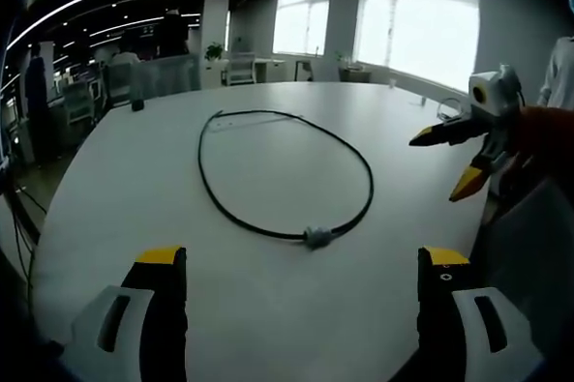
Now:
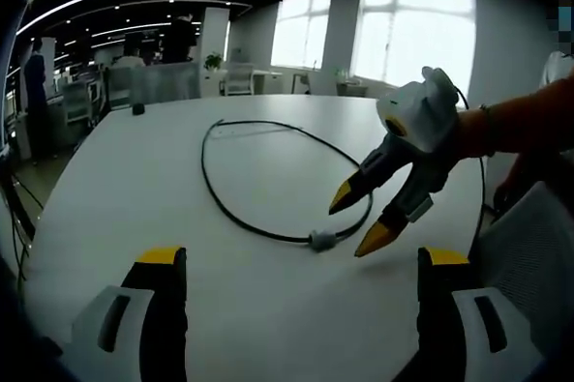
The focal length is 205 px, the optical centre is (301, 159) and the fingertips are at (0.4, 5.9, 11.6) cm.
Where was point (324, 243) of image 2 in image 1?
[320, 240]
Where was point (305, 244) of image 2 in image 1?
[300, 241]
